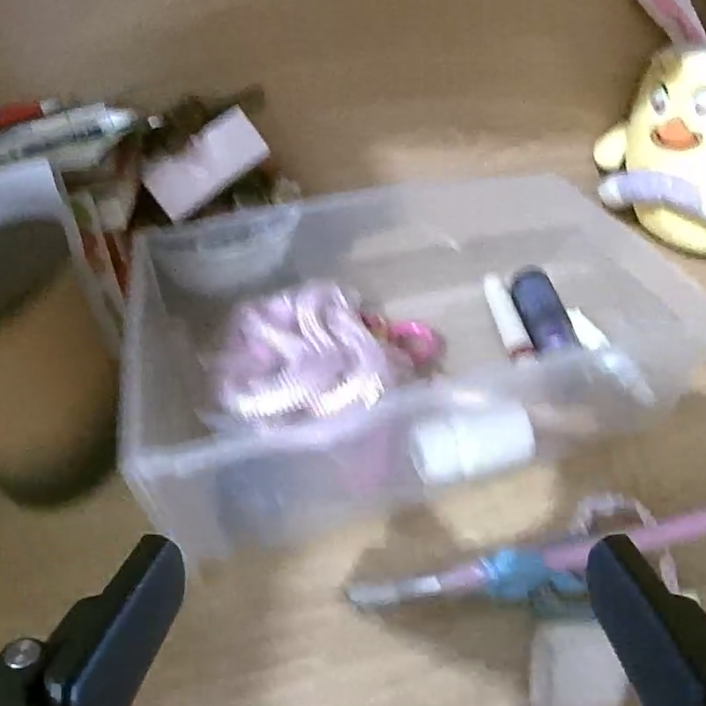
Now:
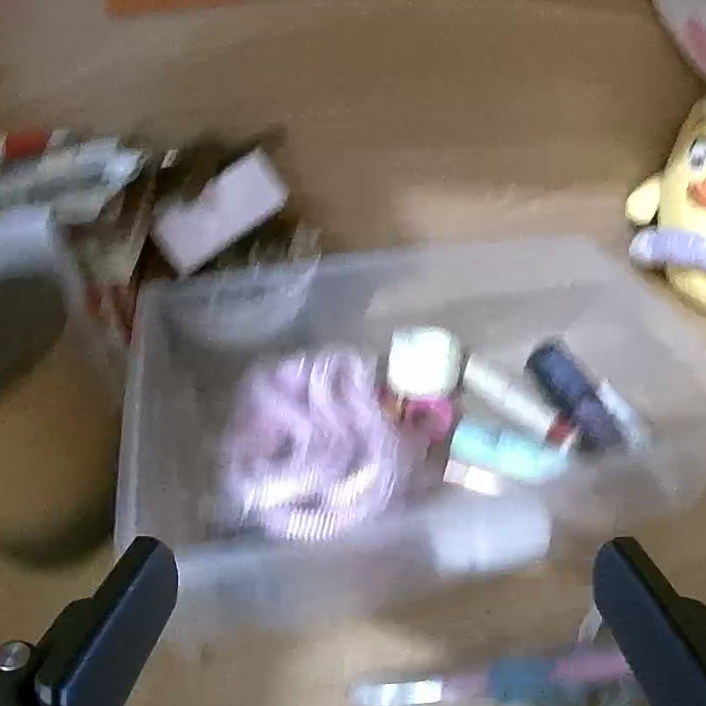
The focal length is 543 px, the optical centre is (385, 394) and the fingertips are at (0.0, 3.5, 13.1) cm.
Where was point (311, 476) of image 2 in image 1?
[303, 390]
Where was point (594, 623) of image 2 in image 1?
[585, 519]
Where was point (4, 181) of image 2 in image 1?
out of view
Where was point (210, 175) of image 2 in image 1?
[195, 132]
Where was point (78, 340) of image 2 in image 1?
[77, 282]
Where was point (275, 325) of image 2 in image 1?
[262, 267]
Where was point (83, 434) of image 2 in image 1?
[83, 372]
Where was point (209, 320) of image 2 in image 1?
[199, 262]
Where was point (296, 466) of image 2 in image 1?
[288, 382]
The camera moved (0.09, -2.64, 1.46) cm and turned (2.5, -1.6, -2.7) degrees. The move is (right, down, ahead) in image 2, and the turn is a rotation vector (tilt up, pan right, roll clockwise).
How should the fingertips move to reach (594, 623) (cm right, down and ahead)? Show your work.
In image 1: (585, 519)
Lens distortion: too large to triangulate
Depth by eye ≈ 20.6 cm
Right of the camera ≈ 9.0 cm
Down from the camera ≈ 9.9 cm
From the fingertips = (right, down, depth) − fingertips = (9.0, 9.9, 20.6) − (0.0, 3.5, 13.1) = (9.0, 6.4, 7.5) cm
If I closed now, would that point be between the fingertips? no
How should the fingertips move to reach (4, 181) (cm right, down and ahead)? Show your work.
In image 1: out of view, so can't triangulate
Depth by eye ≈ 21.4 cm
Right of the camera ≈ -19.7 cm
Down from the camera ≈ -11.1 cm
From the fingertips = (right, down, depth) − fingertips = (-19.7, -11.1, 21.4) − (0.0, 3.5, 13.1) = (-19.7, -14.6, 8.3) cm
If I closed now, would that point be between the fingertips? no
